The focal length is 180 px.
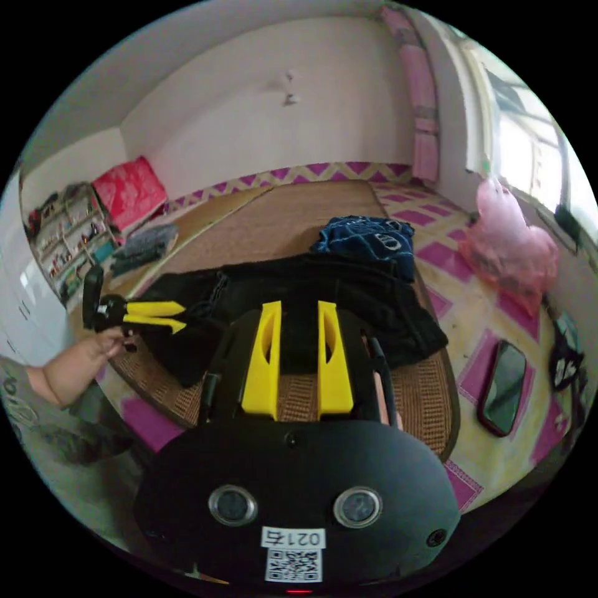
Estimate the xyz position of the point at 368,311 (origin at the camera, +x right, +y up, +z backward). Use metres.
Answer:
(0.142, -0.016, -0.337)

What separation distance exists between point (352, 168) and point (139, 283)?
2.282m

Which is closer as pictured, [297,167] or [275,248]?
[275,248]

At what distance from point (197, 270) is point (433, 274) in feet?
2.703

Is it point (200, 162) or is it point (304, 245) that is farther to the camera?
point (200, 162)

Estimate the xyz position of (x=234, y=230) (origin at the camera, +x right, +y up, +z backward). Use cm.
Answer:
(-35.1, 40.0, -90.1)

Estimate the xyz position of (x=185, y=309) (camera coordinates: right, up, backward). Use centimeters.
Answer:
(-32.1, -1.8, -44.6)

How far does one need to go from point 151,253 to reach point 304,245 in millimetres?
807

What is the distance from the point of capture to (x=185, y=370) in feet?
1.065

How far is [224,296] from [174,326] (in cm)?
16.0

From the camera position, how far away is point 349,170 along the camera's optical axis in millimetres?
1691

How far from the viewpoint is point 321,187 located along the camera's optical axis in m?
1.471

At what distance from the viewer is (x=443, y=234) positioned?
0.614m

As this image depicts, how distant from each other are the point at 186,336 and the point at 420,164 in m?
2.198

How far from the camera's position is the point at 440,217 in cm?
77.6

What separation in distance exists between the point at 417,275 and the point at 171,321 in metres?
0.705

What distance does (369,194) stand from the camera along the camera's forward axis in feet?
3.802

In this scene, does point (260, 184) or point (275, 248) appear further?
point (260, 184)

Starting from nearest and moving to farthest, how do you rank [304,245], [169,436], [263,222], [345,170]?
[169,436] → [304,245] → [263,222] → [345,170]

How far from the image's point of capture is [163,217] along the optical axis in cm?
225.1

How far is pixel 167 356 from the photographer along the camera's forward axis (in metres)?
0.349

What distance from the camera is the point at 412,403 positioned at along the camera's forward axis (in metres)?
0.232

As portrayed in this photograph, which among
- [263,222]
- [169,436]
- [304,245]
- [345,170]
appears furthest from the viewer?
[345,170]
